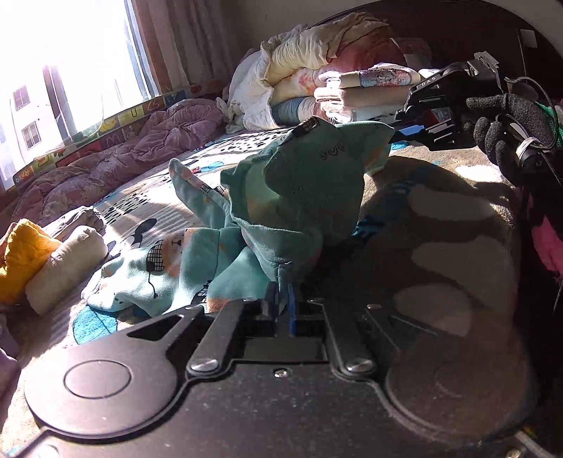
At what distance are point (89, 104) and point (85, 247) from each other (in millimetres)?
1509

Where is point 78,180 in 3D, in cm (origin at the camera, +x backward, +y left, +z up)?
(-111.9, 114.3, 25.6)

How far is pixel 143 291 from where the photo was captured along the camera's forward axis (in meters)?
0.248

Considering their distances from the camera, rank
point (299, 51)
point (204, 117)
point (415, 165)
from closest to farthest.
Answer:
1. point (415, 165)
2. point (299, 51)
3. point (204, 117)

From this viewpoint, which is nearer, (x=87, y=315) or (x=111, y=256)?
(x=87, y=315)

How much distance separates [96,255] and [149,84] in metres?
1.678

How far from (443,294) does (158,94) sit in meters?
1.978

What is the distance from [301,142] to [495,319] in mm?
207

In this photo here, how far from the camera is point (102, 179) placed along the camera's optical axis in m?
1.161

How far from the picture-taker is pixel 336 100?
566 mm

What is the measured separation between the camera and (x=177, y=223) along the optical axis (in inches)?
17.89

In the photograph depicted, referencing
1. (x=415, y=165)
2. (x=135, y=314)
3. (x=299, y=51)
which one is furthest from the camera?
(x=299, y=51)

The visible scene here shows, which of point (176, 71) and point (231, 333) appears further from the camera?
point (176, 71)

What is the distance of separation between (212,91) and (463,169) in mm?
1867

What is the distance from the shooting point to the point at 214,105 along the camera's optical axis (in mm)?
1518

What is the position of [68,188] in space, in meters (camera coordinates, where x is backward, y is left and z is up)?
(-1.063, 1.176, 0.209)

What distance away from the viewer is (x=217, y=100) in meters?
1.537

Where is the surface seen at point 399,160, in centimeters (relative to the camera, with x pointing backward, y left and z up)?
(-43.4, -21.3, 12.1)

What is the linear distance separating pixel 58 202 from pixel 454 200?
159.1 cm

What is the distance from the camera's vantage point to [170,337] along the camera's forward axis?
0.069 meters

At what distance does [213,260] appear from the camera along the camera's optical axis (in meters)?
0.233

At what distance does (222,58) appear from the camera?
5.531 ft

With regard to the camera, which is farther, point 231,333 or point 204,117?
point 204,117
